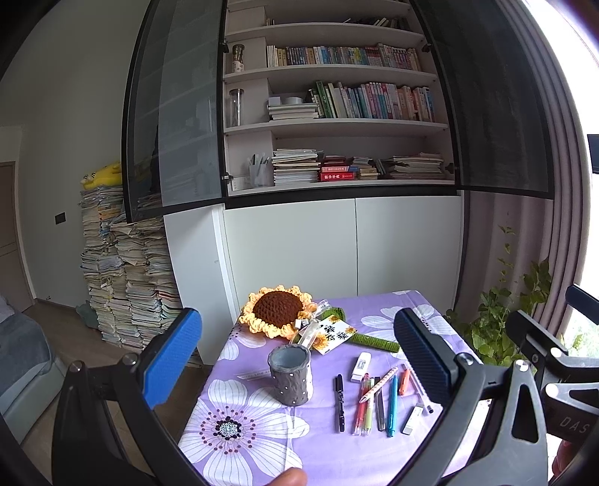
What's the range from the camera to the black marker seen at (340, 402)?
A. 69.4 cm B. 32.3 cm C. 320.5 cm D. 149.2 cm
B
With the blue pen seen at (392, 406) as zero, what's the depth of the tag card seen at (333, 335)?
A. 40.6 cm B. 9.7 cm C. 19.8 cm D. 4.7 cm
C
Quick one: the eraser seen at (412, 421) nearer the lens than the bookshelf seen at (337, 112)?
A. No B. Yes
B
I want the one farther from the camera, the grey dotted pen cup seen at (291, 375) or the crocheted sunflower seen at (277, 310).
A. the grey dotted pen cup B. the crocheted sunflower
B
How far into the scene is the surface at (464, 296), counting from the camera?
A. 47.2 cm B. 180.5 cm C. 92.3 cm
C
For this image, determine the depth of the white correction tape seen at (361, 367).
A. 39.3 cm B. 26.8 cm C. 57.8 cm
A
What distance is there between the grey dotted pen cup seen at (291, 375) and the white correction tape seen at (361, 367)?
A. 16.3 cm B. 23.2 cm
A
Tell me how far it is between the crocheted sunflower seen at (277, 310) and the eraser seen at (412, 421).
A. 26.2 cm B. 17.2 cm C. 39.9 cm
C
